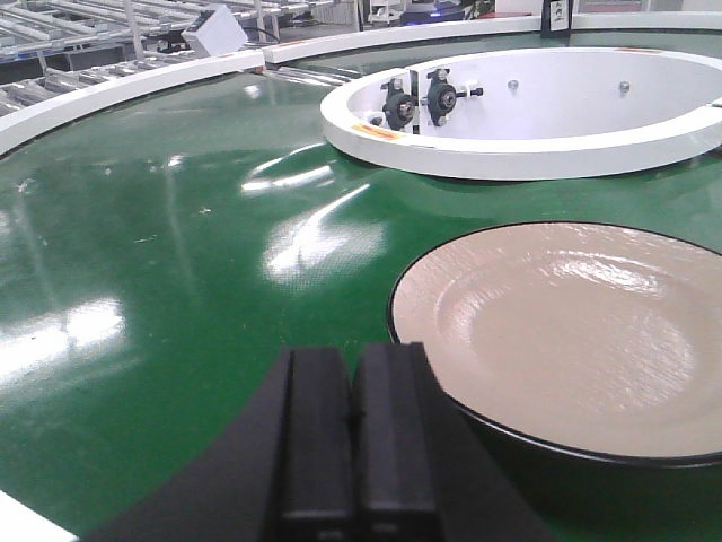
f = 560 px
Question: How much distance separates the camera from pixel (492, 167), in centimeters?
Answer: ~58.7 cm

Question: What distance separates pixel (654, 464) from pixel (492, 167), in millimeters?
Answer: ~397 mm

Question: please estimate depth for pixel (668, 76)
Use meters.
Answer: ~0.922 m

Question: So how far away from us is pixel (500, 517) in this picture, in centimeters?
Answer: ~7.0 cm

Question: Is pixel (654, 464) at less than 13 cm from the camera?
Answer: nope

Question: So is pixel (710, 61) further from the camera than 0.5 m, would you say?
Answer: yep

